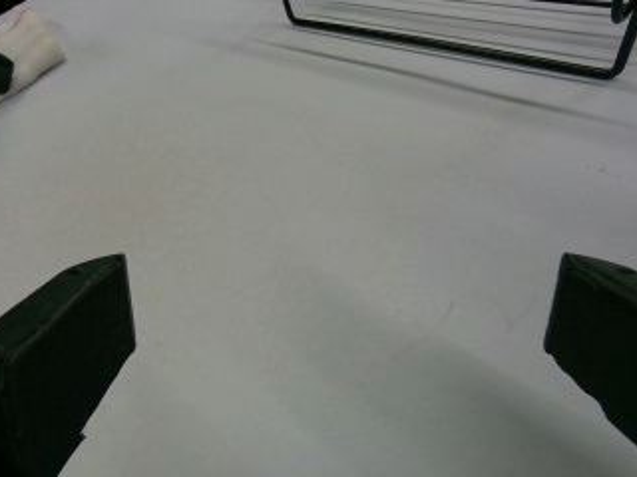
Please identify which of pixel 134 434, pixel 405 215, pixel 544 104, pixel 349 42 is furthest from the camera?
pixel 349 42

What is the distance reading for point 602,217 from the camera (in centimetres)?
15.4

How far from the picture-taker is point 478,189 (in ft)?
0.571

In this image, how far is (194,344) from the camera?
0.159 m

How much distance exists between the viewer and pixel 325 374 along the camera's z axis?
0.141 m

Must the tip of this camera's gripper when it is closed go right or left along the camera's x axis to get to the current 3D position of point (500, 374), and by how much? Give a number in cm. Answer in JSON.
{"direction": "right", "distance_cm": 5.0}

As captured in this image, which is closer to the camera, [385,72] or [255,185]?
[255,185]

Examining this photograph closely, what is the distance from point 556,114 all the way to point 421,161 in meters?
0.061

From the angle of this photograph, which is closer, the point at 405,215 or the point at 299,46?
the point at 405,215

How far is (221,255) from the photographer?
183mm

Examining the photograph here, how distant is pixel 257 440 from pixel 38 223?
17.8 centimetres

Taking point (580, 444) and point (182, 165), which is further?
point (182, 165)

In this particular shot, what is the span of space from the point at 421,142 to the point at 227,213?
94 mm

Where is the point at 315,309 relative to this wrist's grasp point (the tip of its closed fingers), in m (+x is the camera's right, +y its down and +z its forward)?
(-0.005, 0.019, 0.045)

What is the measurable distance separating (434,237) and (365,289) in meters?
0.033

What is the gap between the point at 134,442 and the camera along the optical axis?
5.56 inches

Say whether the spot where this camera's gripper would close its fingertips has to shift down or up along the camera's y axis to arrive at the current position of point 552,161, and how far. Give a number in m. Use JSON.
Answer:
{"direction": "up", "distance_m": 0.037}

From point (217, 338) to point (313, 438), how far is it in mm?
51

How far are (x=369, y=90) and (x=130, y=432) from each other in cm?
19.2

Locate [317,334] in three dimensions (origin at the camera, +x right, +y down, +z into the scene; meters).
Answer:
(-0.001, 0.034, 0.151)

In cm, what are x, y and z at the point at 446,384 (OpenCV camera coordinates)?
(3.8, 4.4, 13.1)

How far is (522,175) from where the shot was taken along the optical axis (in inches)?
6.83

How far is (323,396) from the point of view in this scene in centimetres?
13.7

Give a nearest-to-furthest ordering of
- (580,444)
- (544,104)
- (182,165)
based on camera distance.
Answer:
1. (580,444)
2. (544,104)
3. (182,165)

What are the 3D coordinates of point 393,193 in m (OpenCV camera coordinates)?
(0.031, -0.019, 0.183)

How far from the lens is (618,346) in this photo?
3.01 inches

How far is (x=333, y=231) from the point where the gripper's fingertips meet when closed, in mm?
66
